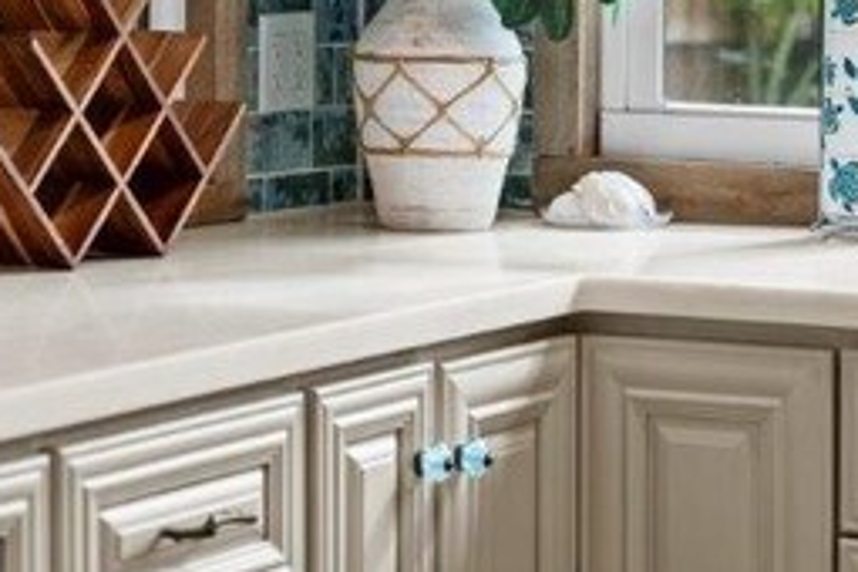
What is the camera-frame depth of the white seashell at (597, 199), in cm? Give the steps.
Edge pixels: (541, 214), (669, 215)
Real span across the line of sight ≈ 15.8 cm
Apparent span = √((669 - 541)² + (215 - 214)²) = 128 px
Focal length ≈ 3340 px
Depth = focal length × real span / apparent span = 3340 × 15.8 / 128 = 412.3 cm
